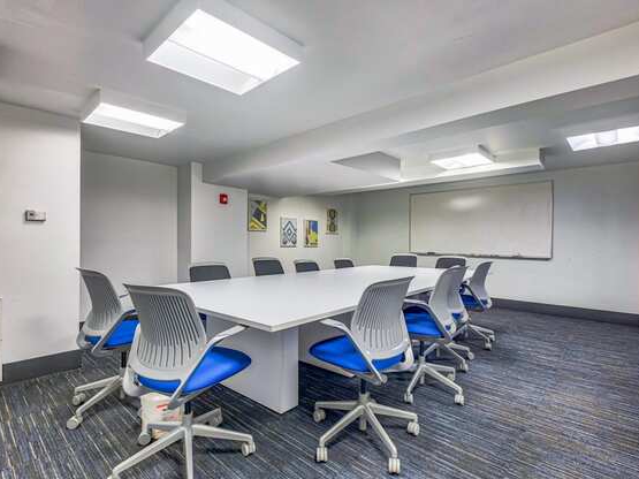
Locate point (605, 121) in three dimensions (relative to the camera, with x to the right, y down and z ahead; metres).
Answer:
(2.82, -1.16, 3.05)

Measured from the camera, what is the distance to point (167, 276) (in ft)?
17.0

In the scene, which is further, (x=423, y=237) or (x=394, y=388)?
(x=423, y=237)

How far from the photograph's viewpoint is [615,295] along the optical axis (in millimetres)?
4732

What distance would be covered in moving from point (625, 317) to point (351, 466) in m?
5.29

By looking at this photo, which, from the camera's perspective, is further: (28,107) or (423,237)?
(423,237)

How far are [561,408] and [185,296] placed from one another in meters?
2.73

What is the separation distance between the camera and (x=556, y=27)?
5.79ft

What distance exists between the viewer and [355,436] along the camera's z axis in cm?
198

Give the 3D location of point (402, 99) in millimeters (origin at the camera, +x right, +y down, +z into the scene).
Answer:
(723, -1209, 2743)

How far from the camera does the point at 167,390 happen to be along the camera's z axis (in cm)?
156

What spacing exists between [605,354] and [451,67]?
3.55 meters

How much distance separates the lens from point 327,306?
2.02 meters

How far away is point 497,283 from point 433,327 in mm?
4164

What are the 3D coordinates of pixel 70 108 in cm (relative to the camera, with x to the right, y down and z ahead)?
(-225, -119, 300)

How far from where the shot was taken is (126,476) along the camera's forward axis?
1693mm

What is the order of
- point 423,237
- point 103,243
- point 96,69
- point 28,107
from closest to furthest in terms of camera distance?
point 96,69, point 28,107, point 103,243, point 423,237

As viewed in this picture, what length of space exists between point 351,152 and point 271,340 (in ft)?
7.09

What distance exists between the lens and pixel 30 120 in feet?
9.81

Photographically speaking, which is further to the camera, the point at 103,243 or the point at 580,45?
the point at 103,243

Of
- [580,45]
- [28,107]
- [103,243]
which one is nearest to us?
[580,45]

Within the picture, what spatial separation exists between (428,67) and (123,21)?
188cm

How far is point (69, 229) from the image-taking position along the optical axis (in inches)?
125
